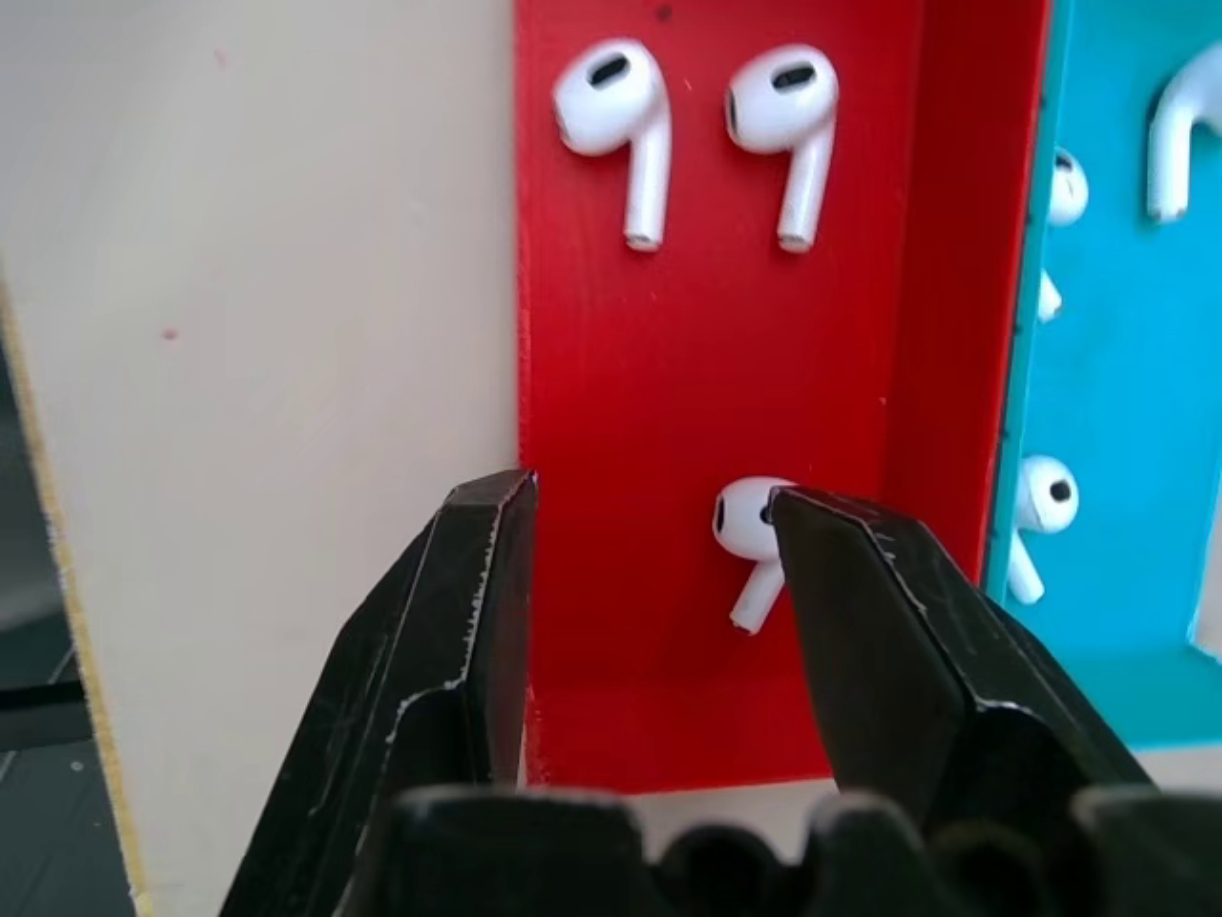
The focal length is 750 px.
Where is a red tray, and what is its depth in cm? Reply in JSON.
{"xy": [718, 358], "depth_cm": 13.7}
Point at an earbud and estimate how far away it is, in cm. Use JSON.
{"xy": [783, 96], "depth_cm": 11.8}
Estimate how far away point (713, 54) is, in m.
0.125
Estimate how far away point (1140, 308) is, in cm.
14.7
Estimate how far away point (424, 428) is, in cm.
13.4
